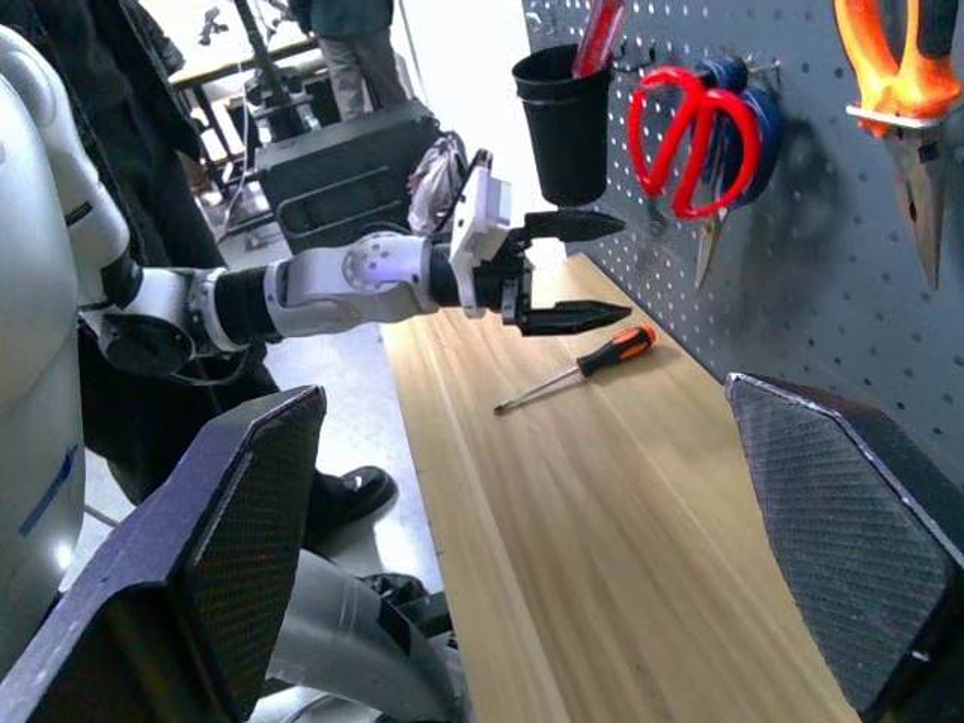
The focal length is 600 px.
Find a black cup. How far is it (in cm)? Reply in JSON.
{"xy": [567, 106], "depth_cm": 45.8}
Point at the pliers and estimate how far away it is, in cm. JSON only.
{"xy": [909, 97], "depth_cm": 23.1}
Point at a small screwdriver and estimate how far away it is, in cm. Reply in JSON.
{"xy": [630, 342], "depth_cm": 59.4}
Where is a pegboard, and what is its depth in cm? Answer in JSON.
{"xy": [815, 297], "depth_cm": 39.6}
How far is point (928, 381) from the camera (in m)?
0.329
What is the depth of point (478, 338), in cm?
69.0
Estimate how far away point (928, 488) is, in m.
0.063
